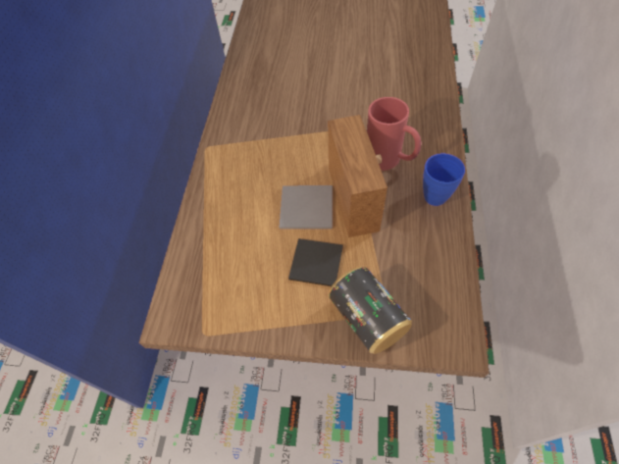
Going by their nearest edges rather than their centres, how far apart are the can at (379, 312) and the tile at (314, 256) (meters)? 0.016 metres
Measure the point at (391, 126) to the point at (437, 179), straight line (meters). 0.129 metres
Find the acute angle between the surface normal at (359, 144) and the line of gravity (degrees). 0 degrees
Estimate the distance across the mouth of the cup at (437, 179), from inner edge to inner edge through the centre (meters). 0.060 metres
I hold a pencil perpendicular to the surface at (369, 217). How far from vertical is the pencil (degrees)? 90 degrees
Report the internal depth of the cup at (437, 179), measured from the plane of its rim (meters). 0.074 metres
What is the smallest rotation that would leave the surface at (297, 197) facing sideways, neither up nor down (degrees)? 90 degrees
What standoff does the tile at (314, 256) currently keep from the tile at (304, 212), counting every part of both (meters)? 0.023 metres
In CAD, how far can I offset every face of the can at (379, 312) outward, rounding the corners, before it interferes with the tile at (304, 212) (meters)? 0.116 metres
